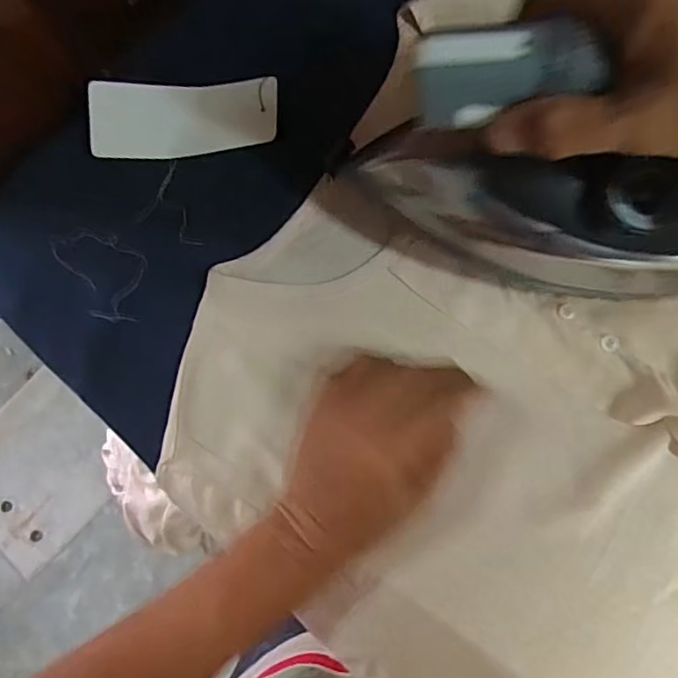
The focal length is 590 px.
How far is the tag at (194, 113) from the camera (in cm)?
37.0
